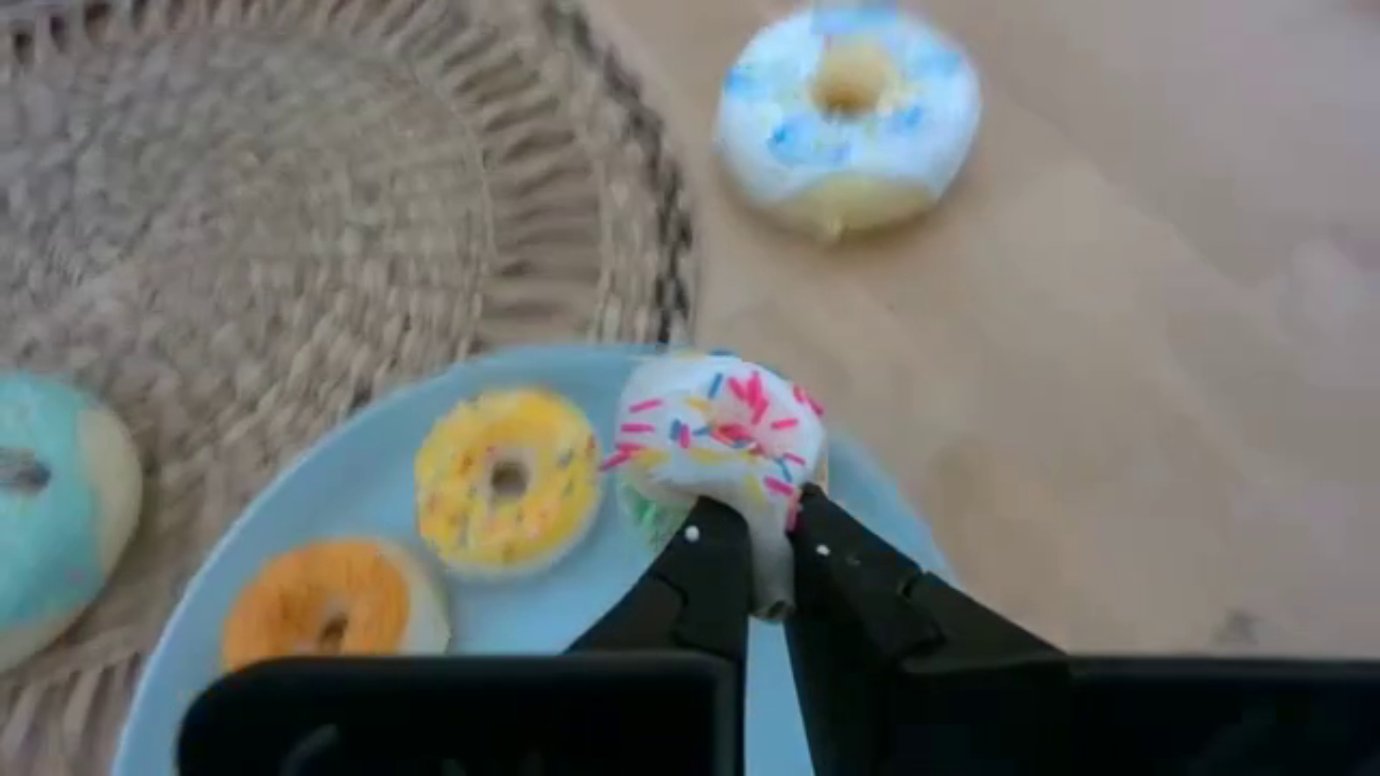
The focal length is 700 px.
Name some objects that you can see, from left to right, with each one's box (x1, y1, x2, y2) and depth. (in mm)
- woven placemat: [0, 0, 694, 774]; 248 mm
- teal donut: [0, 373, 140, 670]; 176 mm
- light blue plate: [114, 345, 949, 776]; 187 mm
- orange donut: [222, 539, 451, 670]; 162 mm
- yellow donut: [414, 390, 599, 576]; 179 mm
- white and blue donut: [716, 4, 981, 239]; 225 mm

